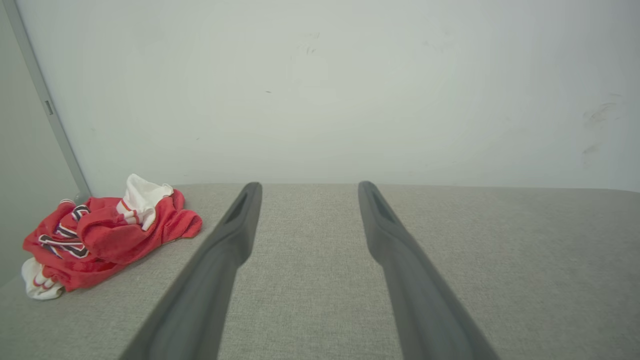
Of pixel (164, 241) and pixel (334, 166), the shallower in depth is pixel (164, 241).
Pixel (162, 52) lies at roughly 57.9cm from the camera.
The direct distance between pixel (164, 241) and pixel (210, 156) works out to 40.1cm.
